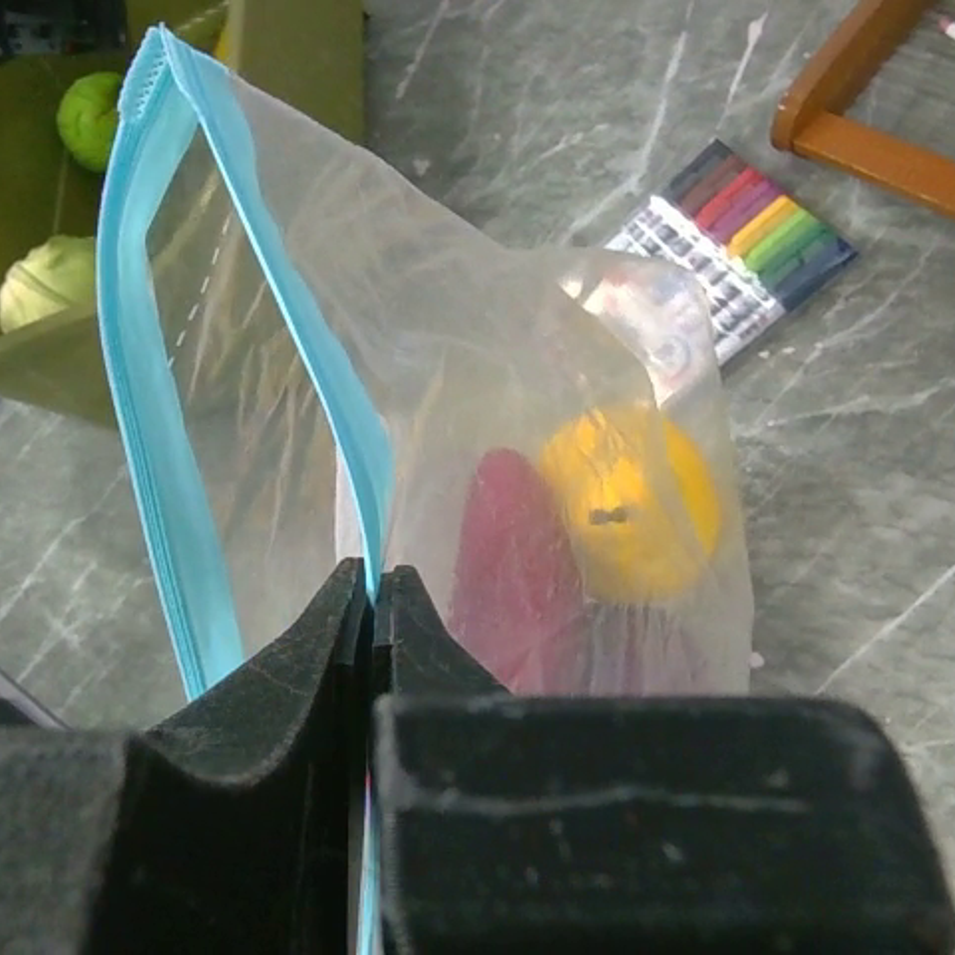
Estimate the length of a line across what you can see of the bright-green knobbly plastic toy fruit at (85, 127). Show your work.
Real size ≈ 6.4 cm
Opposite edges: (81, 164), (92, 73)
Size in pixels = sqrt((92 - 81)^2 + (164 - 73)^2) = 92 px
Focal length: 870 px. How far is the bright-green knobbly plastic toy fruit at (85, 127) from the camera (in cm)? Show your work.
Distance = focal length * real size / size in pixels = 870 * 6.4 / 92 = 60.5 cm
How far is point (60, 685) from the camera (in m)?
0.59
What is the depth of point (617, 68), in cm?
50.2
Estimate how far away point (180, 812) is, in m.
0.04
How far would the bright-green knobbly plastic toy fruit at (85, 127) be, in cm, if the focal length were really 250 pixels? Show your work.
Distance = focal length * real size / size in pixels = 250 * 6.4 / 92 = 17.4 cm
